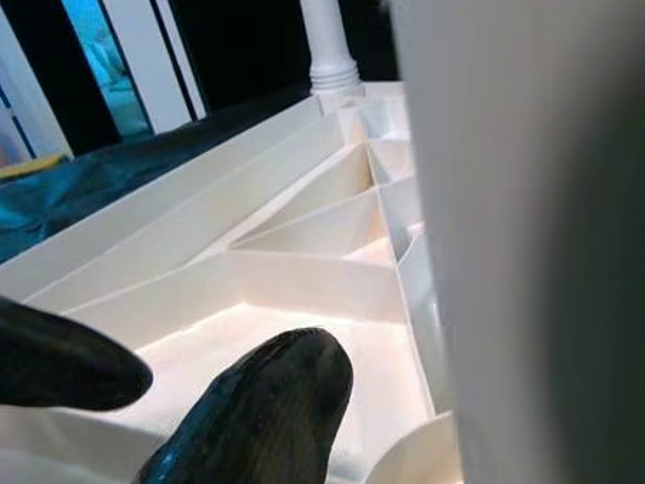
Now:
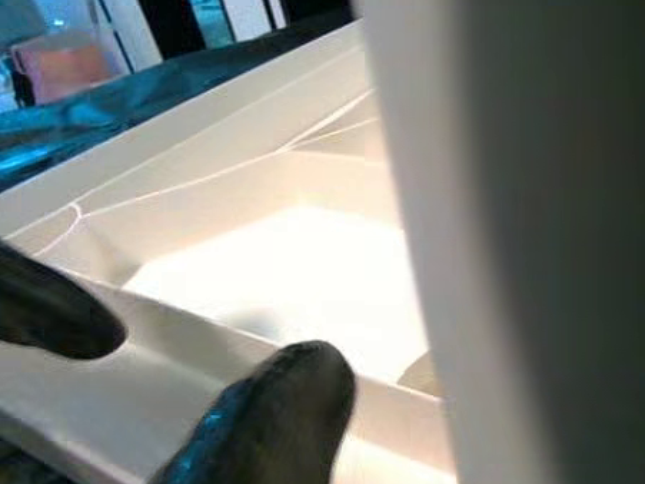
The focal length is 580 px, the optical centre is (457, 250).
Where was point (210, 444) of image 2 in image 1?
on the gripper
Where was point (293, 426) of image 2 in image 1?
on the gripper
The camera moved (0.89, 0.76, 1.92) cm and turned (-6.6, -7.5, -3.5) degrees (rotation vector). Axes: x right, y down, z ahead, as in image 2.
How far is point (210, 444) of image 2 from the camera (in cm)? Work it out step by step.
Match in image 1: it moves with the camera, so can't triangulate
Depth by eye ≈ 6.7 cm
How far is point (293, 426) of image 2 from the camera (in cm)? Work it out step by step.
Match in image 1: it moves with the camera, so can't triangulate
Depth by eye ≈ 7.5 cm
